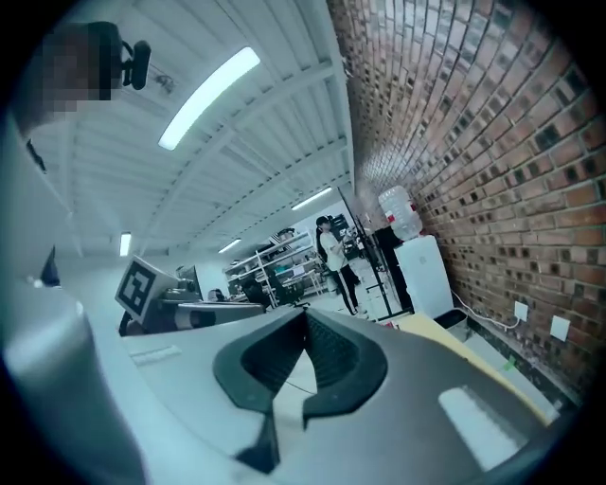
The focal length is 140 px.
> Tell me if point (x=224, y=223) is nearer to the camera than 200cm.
No
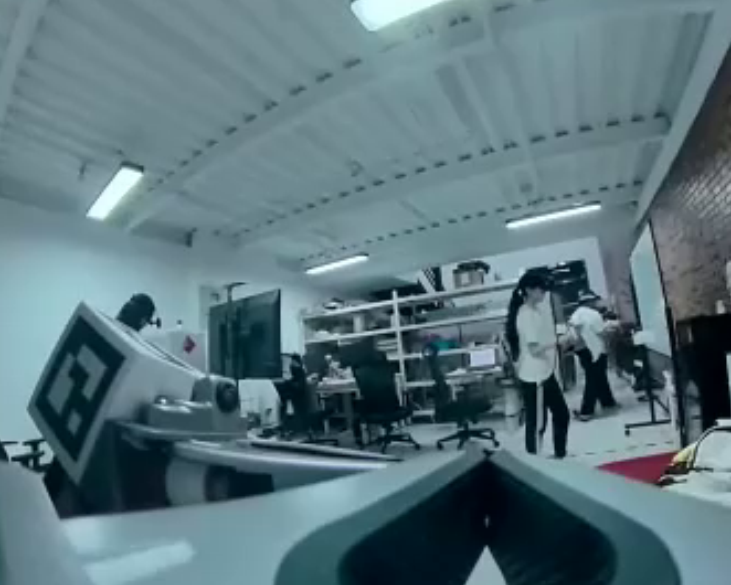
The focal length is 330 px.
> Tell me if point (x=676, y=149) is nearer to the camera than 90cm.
No
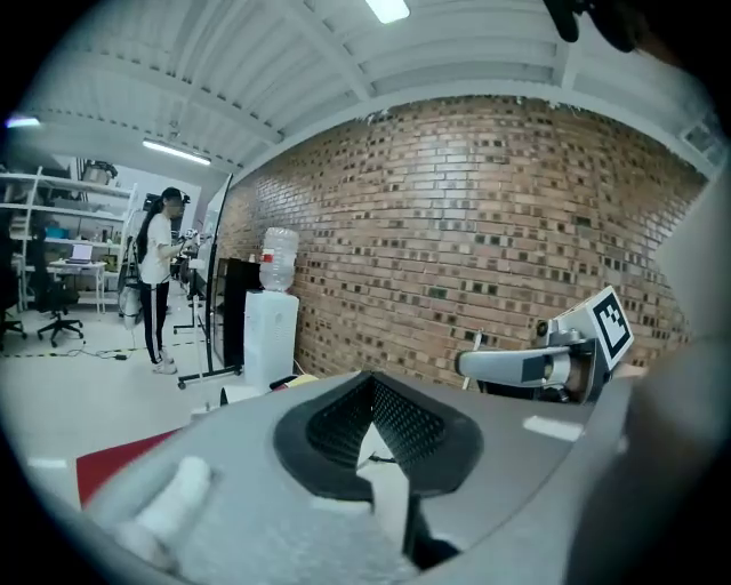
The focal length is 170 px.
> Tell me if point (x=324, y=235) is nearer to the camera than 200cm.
Yes
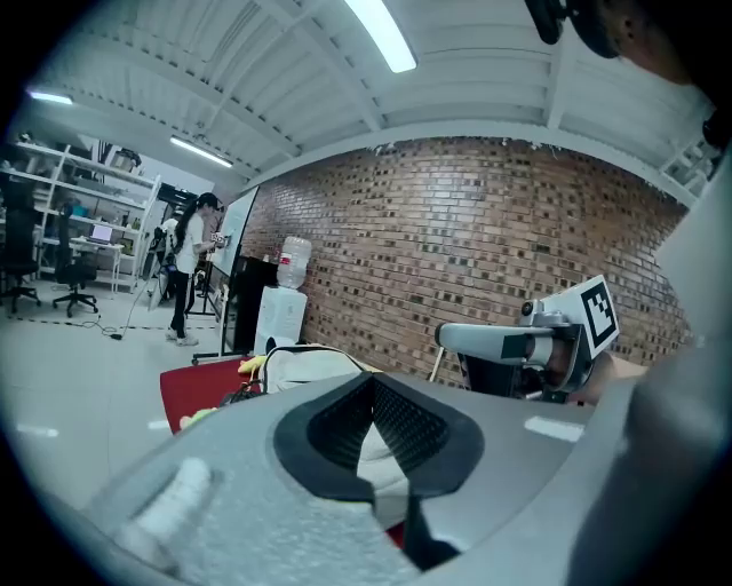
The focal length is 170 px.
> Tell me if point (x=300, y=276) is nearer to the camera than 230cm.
Yes
